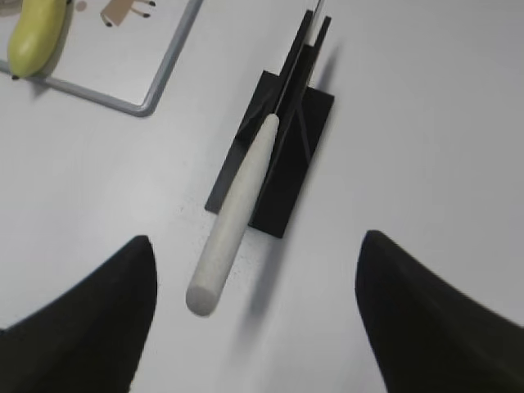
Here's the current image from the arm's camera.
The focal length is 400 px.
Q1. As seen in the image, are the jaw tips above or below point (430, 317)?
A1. In the image, the jaw tips are above point (430, 317).

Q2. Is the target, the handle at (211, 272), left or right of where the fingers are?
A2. Confirmed: left.

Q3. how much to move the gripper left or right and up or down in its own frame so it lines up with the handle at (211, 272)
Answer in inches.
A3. Move the gripper 1.0 in to the left and 2.5 in down.

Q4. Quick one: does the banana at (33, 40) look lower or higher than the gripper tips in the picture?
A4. The banana at (33, 40) is higher in the picture.

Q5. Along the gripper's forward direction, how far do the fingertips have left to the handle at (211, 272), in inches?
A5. About 3.2 in.

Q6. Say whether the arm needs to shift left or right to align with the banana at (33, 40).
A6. I'd say left.

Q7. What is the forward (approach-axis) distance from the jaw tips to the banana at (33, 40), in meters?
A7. 0.299 m along the approach axis.

